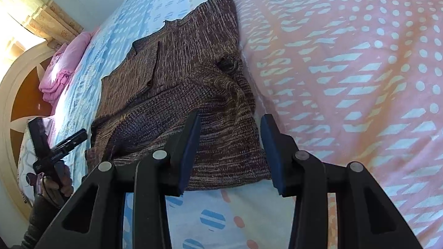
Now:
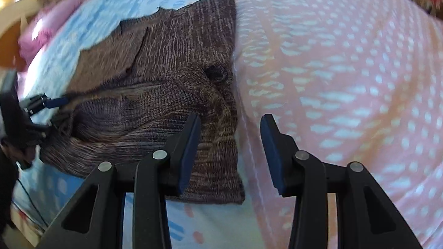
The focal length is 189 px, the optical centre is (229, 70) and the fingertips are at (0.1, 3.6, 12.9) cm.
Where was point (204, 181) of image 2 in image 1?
[233, 162]
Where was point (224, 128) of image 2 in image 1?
[241, 109]
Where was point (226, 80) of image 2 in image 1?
[237, 68]
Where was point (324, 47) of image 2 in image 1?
[322, 16]
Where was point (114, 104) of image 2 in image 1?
[142, 116]
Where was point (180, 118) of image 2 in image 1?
[202, 111]
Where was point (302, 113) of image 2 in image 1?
[314, 81]
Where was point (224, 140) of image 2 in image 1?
[243, 119]
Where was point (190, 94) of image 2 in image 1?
[208, 89]
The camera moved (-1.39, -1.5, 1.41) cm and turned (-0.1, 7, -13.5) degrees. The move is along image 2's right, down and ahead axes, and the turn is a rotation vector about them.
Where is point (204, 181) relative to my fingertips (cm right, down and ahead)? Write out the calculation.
Match in image 1: (233, 162)
Lens distortion: too large to triangulate
Estimated depth: about 13.5 cm
Right of the camera: about -2.0 cm
Down from the camera: about 9.2 cm
Offset = (right, down, depth) - fingertips = (-2.0, 9.2, 13.5) - (0.1, 3.6, 12.9) = (-2.1, 5.6, 0.6) cm
Would the fingertips close on that exact spot? no
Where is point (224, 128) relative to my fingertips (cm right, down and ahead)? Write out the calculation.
Match in image 1: (241, 109)
Lens distortion: too large to triangulate
Estimated depth: about 15.5 cm
Right of the camera: about -0.4 cm
Down from the camera: about 5.0 cm
Offset = (right, down, depth) - fingertips = (-0.4, 5.0, 15.5) - (0.1, 3.6, 12.9) = (-0.5, 1.4, 2.6) cm
Would the fingertips close on that exact spot? no
